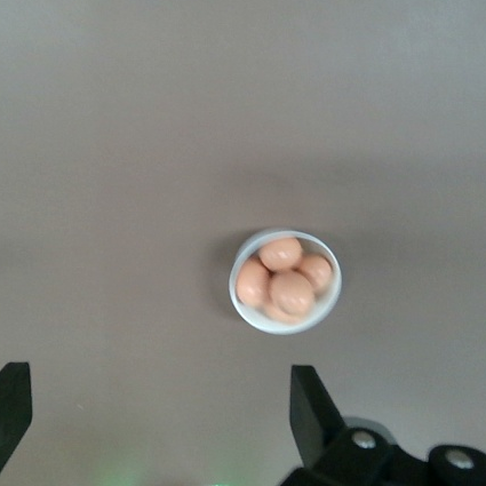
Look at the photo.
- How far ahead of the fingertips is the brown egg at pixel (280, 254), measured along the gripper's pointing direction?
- 29.3 cm more.
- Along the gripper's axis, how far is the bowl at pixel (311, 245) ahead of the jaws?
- The bowl at pixel (311, 245) is 32.5 cm ahead.
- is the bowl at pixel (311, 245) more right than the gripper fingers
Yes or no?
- yes
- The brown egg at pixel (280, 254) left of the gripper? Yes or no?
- no
